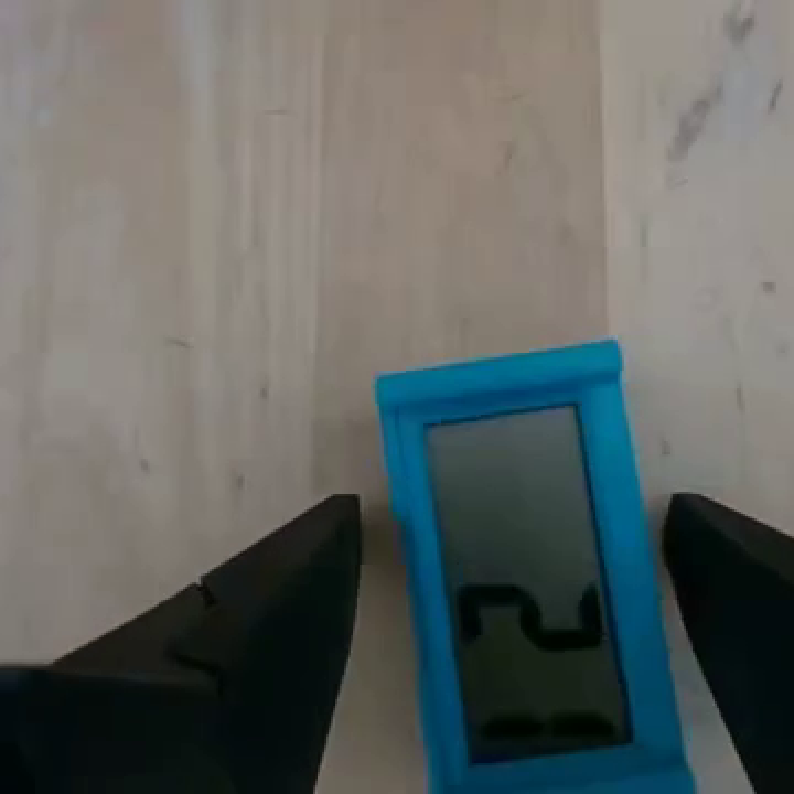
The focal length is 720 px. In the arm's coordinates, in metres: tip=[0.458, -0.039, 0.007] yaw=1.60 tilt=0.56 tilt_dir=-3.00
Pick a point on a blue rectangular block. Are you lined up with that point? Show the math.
Blue rectangular block: pixel (523, 561)
Spot straight below the gripper: (513, 520)
Gap right in the picture ≈ 0.001 m
Gap up in the picture ≈ -0.006 m
Picture right, in the arm's axes = (cos(yaw), sin(yaw)) = (cos(1.60), sin(1.60)) = (-0.029, 1.000)
Picture up, in the arm's axes = (-sin(yaw), cos(yaw)) = (-1.000, -0.029)
Move = gap right × picture right + gap up × picture up = 0.001 × (-0.029, 1.000) + (-0.006) × (-1.000, -0.029) = (0.006, 0.001) m
New position = tip + move = (0.458, -0.039) + (0.006, 0.001) = (0.464, -0.038) m
Distance to move = √(0.006² + 0.001²) = 0.006 m
Lined up (within 0.02 m)? 0.006 < 0.02, so yes
